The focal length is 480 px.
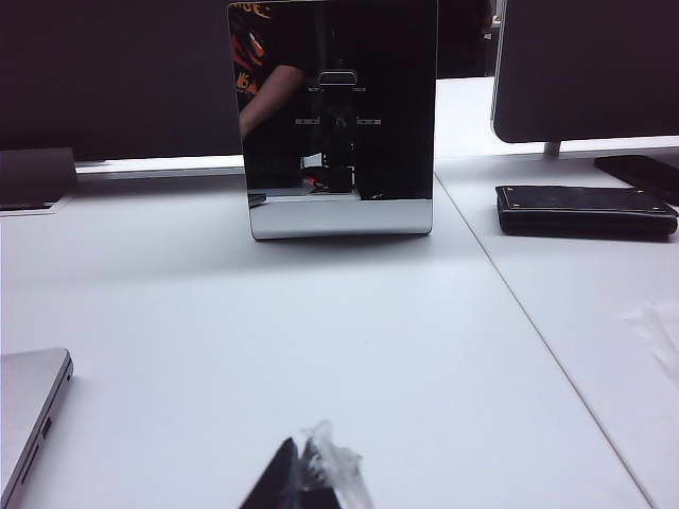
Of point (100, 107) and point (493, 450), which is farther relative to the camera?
point (100, 107)

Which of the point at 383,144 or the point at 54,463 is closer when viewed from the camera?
the point at 54,463

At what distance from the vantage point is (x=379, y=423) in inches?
11.73

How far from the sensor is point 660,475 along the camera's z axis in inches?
10.23

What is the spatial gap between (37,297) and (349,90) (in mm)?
347

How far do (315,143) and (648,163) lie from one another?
1.679 feet

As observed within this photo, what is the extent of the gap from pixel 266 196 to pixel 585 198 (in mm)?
350

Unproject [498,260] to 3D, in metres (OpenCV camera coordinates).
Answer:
(0.150, 0.007, 0.476)

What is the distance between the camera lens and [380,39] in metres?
0.456

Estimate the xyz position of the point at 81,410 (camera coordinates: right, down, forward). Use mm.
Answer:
(-172, 103, 315)

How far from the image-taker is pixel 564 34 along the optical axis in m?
0.677

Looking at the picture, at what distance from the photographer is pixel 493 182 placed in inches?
26.21

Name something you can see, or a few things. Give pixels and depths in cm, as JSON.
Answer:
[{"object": "flat black case", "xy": [585, 209], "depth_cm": 51.4}]

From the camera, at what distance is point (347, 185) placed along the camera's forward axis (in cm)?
50.3

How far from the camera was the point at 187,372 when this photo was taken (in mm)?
344

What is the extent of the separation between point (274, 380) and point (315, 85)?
285 mm

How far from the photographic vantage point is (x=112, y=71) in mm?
676
